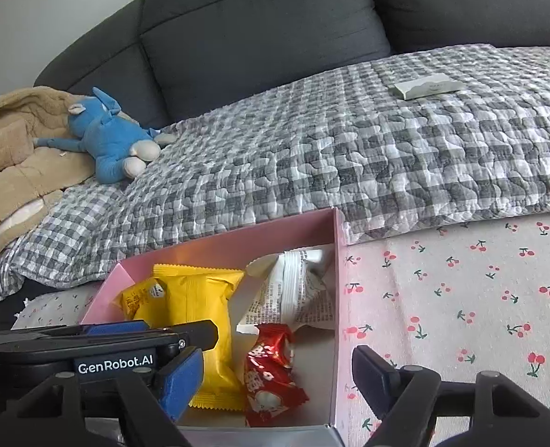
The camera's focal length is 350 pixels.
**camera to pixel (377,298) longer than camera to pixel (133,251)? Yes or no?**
No

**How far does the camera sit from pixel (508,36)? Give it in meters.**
0.560 meters

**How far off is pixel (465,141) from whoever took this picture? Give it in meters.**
0.290 meters

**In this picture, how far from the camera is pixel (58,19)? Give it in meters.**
0.946 meters

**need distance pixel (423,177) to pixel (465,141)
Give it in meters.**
0.059 meters

